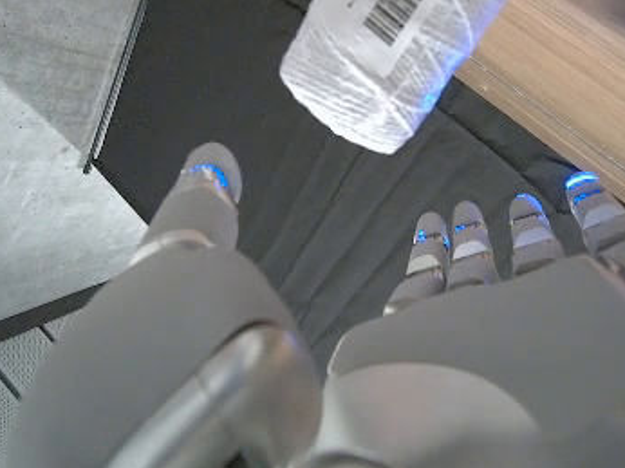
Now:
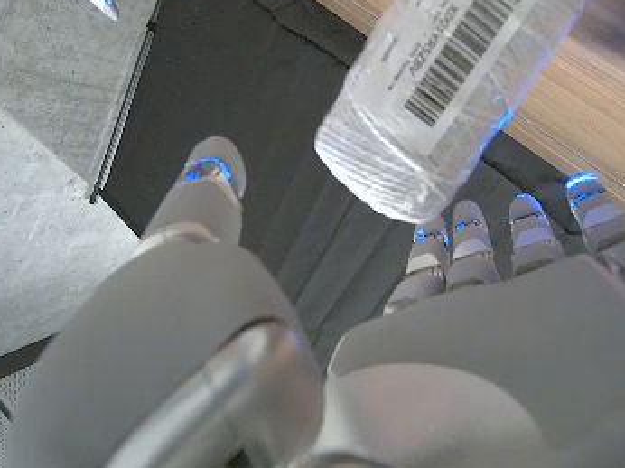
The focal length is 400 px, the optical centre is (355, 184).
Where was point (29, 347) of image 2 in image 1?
[24, 315]
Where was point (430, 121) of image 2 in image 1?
[389, 40]
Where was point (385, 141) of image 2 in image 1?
[345, 61]
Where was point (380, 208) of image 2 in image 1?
[340, 130]
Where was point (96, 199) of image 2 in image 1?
[90, 169]
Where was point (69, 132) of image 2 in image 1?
[62, 100]
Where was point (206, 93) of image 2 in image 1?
[201, 63]
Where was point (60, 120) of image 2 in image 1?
[52, 86]
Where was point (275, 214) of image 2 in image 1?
[268, 187]
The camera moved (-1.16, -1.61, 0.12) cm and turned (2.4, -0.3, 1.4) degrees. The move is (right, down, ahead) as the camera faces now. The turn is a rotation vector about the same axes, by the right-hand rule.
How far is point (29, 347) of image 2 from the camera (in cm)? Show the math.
In image 1: (24, 315)
Lens distortion: small, but non-square pixels can throw off triangulation
Depth ≈ 152.4 cm
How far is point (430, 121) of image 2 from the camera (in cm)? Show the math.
In image 1: (389, 40)
Lens distortion: small, but non-square pixels can throw off triangulation
Depth ≈ 11.0 cm
